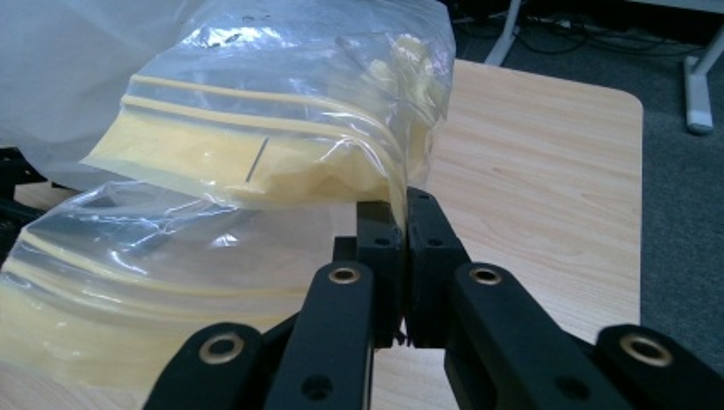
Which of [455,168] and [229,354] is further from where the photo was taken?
[455,168]

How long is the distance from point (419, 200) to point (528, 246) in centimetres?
21.7

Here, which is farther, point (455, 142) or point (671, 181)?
point (671, 181)

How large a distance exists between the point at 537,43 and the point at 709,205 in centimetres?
95.1

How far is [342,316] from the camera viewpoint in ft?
0.200

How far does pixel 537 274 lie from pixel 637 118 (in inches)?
9.16

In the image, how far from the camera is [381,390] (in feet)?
0.751

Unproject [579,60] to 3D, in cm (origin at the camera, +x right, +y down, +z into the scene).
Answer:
(92.2, -60.9, 155.6)

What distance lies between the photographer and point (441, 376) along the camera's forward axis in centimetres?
23.2

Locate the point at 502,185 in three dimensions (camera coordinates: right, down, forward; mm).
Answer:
(126, -17, 329)

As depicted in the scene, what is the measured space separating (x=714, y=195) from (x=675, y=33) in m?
0.918

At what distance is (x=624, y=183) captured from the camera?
12.81 inches

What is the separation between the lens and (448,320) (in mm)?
79

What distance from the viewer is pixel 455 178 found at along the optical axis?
0.338 m

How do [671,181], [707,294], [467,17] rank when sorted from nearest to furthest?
1. [707,294]
2. [671,181]
3. [467,17]

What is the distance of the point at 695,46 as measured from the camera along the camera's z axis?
1572 millimetres

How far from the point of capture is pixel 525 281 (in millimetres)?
271
